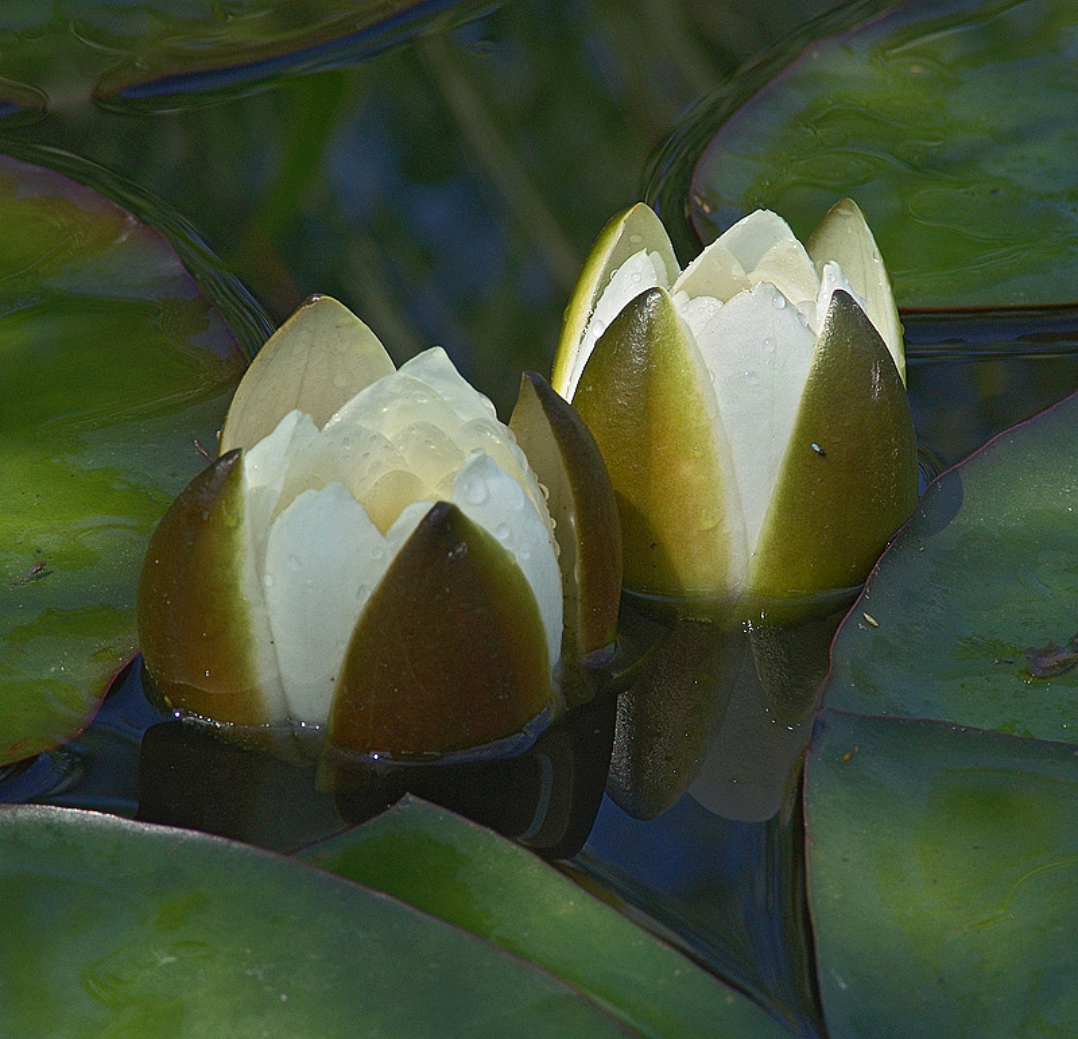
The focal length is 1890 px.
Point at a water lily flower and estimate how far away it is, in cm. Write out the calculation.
Position in the image: (380, 551)
Edge pixels: (146, 568), (615, 535)
Span in pixels = √((615 - 146)² + (568 - 535)²) = 470 px
Real span ≈ 6.4 cm
Distance from the camera = focal length × real span / span in pixels = 1890 × 6.4 / 470 = 25.7 cm
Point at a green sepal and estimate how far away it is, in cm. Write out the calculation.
Position in the image: (574, 515)
Edge pixels: (534, 372), (572, 704)
Span in pixels = √((572 - 534)² + (704 - 372)²) = 334 px
Real span ≈ 4.7 cm
Distance from the camera = focal length × real span / span in pixels = 1890 × 4.7 / 334 = 26.6 cm
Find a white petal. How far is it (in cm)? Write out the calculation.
Position in the image: (756, 386)
Edge pixels: (751, 550), (756, 286)
Span in pixels = √((756 - 751)² + (550 - 286)²) = 264 px
Real span ≈ 3.8 cm
Distance from the camera = focal length × real span / span in pixels = 1890 × 3.8 / 264 = 27.2 cm
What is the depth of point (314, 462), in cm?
25.7
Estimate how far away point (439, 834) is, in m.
0.25
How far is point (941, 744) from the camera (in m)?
0.26
